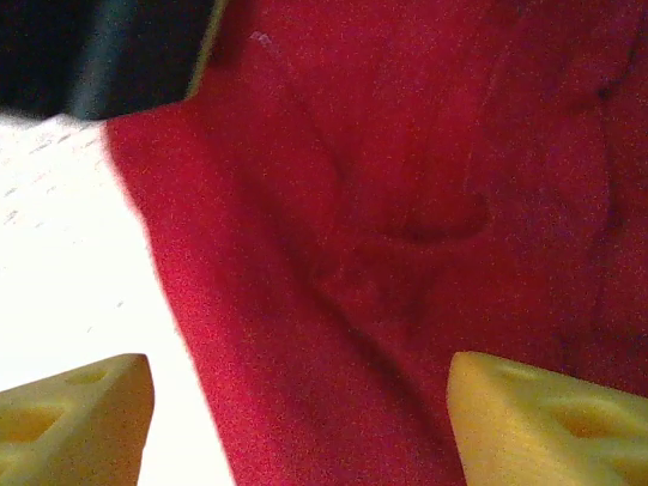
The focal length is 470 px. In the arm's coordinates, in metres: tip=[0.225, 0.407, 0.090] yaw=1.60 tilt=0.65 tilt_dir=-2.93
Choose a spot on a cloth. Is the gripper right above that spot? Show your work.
Cloth: at (415, 169)
Where the gripper would land: (324, 344)
Offset right in the image ≈ 0.030 m
Offset up in the image ≈ 0.052 m
Image right, in the arm's axes = (cos(yaw), sin(yaw)) = (cos(1.60), sin(1.60)) = (-0.029, 1.000)
Image up, in the arm's axes = (-sin(yaw), cos(yaw)) = (-1.000, -0.029)
Move = offset right × image right + offset up × image up = 0.030 × (-0.029, 1.000) + 0.052 × (-1.000, -0.029) = (-0.053, 0.028) m
Goal = tip + move = (0.225, 0.407) + (-0.053, 0.028) = (0.172, 0.435) m
Distance to move = √((-0.053)² + 0.028²) = 0.060 m
Lined up (within 0.02 m)? 0.060 ≥ 0.02, so no
